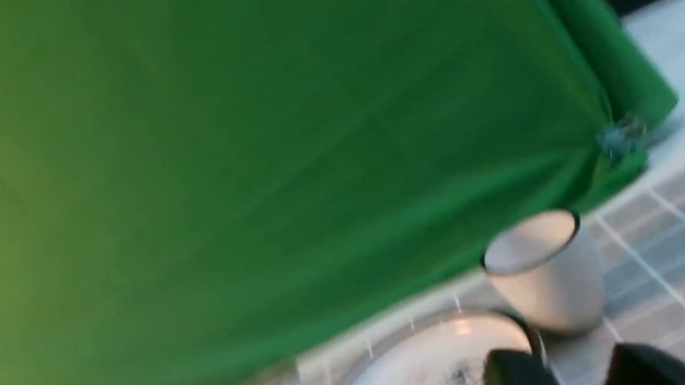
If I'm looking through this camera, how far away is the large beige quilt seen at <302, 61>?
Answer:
Not in this picture
Where in the image do you see a black-rimmed cup, and how far from the camera (in meters)?
Answer:
<546, 273>, 0.482 meters
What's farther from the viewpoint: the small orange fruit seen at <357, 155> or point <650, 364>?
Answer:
Not in this picture
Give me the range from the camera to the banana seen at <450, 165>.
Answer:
No banana in this image
